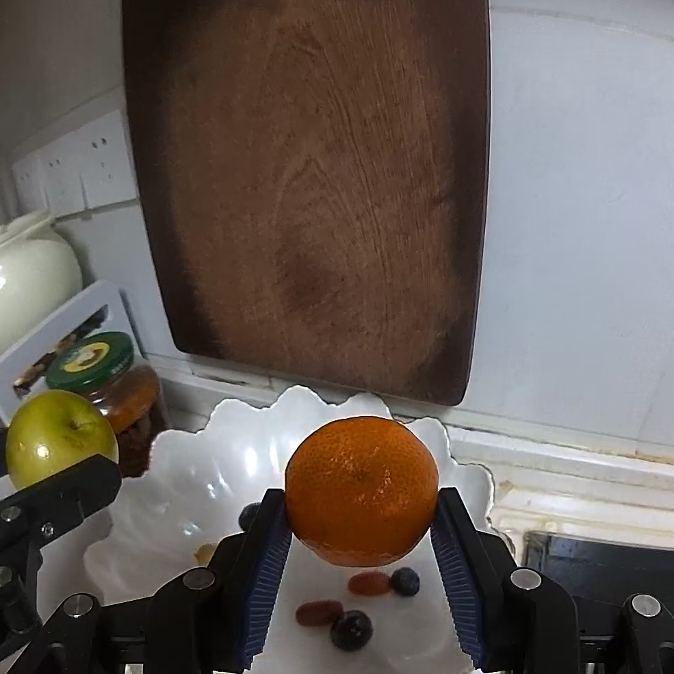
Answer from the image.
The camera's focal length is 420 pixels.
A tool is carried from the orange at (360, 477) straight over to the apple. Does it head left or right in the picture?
left

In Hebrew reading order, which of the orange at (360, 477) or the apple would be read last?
the apple

